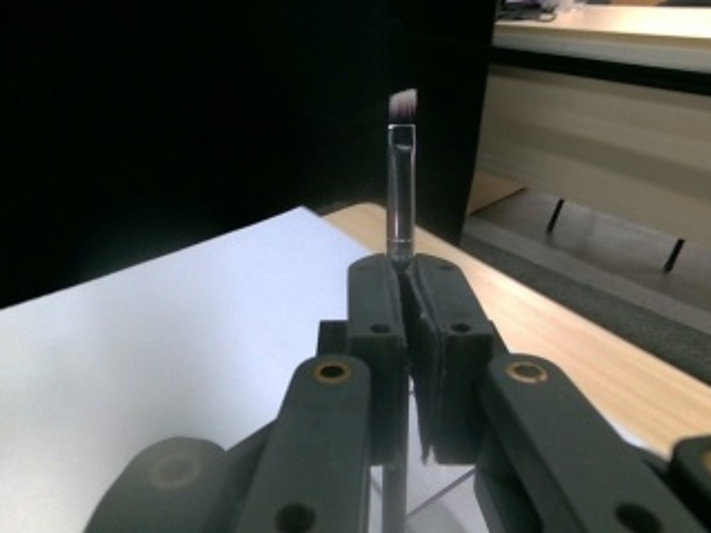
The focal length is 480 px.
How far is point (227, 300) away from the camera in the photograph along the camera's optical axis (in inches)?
17.91

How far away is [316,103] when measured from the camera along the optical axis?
3.007ft

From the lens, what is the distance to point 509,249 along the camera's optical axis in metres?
1.751

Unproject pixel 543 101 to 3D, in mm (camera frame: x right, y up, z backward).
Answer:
(561, 495, -1434)

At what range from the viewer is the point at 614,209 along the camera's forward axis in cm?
138.9

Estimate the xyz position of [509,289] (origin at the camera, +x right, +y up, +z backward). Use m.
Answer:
(0.153, -0.023, -0.477)

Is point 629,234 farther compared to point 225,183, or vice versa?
point 629,234

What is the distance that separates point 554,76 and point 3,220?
4.460 feet

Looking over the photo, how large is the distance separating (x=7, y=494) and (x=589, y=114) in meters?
1.469

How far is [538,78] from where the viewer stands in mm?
1412

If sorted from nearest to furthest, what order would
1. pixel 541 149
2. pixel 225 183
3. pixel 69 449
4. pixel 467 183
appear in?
pixel 69 449, pixel 225 183, pixel 467 183, pixel 541 149

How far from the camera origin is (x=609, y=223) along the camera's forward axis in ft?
6.042

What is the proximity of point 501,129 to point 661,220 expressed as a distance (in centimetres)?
56.6

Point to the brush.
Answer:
(401, 176)

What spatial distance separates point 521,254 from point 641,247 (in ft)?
1.357

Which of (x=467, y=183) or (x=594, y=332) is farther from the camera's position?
(x=467, y=183)

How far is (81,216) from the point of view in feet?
2.407

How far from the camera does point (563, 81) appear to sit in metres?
1.359
